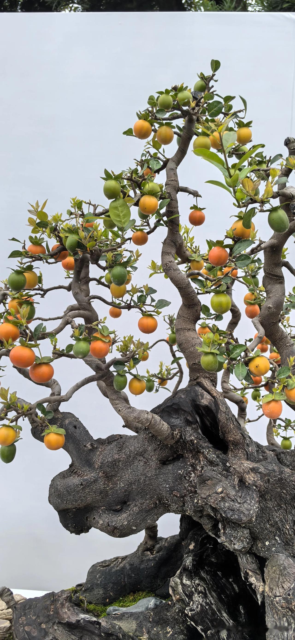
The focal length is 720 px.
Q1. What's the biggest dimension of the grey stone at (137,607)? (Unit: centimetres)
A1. ~9.0 centimetres

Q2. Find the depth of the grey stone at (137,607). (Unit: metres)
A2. ~1.088 metres

